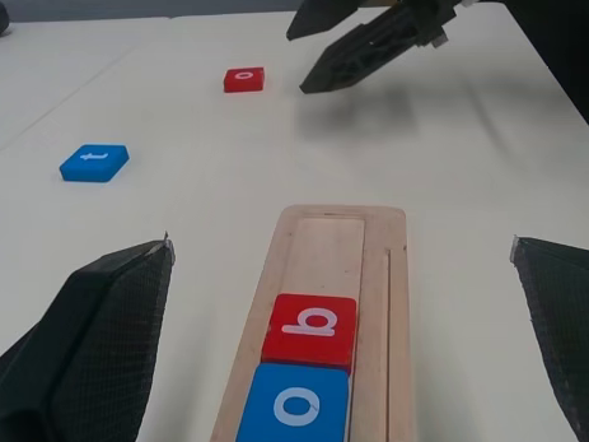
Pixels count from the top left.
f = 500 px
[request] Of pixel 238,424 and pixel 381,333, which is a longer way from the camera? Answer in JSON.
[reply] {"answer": "pixel 381,333"}
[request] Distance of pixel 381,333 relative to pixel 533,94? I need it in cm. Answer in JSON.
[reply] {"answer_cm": 30}
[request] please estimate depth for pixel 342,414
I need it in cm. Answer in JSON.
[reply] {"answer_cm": 13}
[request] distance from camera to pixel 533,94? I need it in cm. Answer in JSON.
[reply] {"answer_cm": 38}
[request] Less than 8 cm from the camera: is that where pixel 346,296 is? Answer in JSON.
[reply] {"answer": false}
